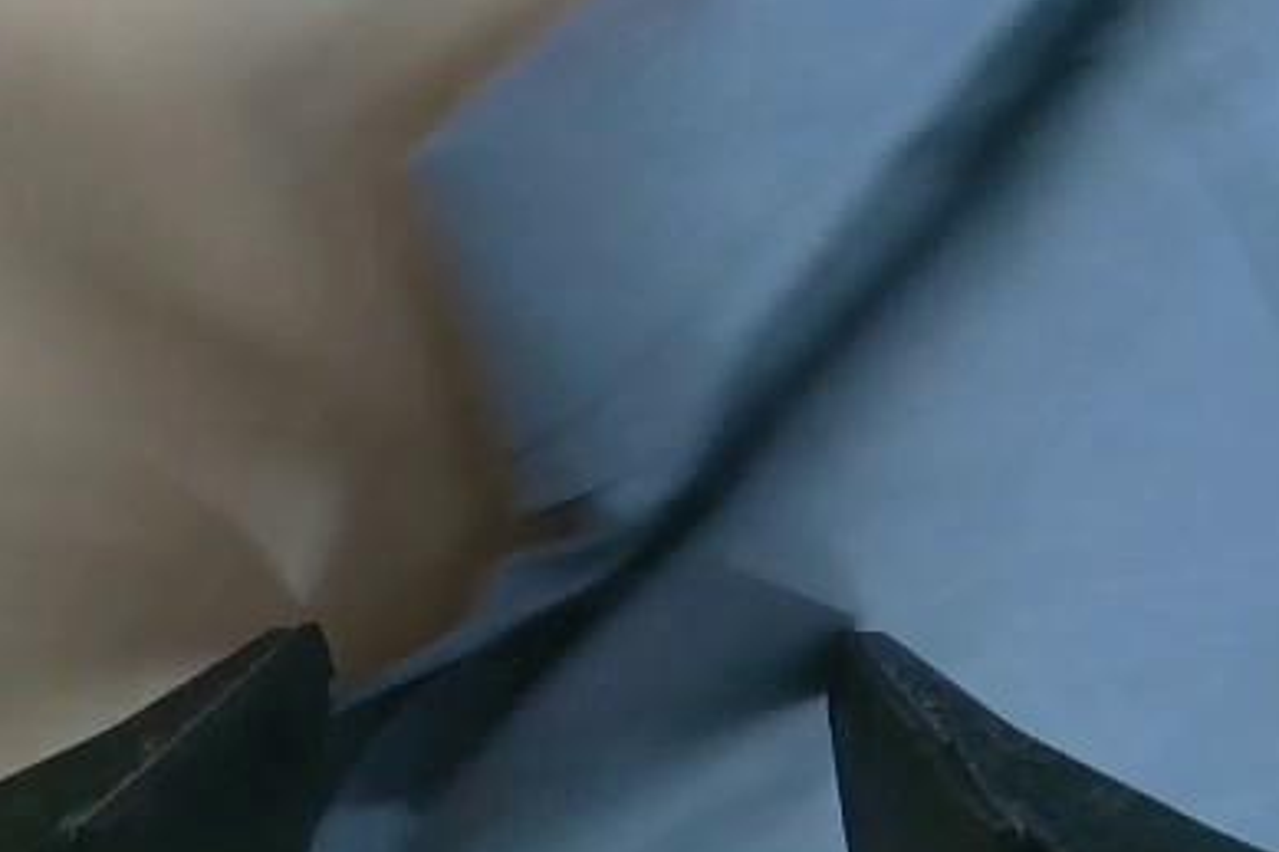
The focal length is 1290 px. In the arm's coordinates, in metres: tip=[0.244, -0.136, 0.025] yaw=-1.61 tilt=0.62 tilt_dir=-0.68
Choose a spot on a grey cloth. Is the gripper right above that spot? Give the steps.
Grey cloth: at (1251, 458)
Going straight down, the gripper lands at: (576, 658)
Offset right in the picture ≈ 0.097 m
Offset up in the picture ≈ 0.012 m
Picture right, in the arm's axes = (cos(yaw), sin(yaw)) = (cos(-1.61), sin(-1.61)) = (-0.039, -0.999)
Picture up, in the arm's axes = (-sin(yaw), cos(yaw)) = (0.999, -0.039)
Move = offset right × picture right + offset up × picture up = 0.097 × (-0.039, -0.999) + 0.012 × (0.999, -0.039) = (0.008, -0.097) m
Goal = tip + move = (0.244, -0.136) + (0.008, -0.097) = (0.252, -0.233) m
Length of the move = √(0.008² + (-0.097)²) = 0.097 m
Lined up (within 0.02 m)? 0.097 ≥ 0.02, so no
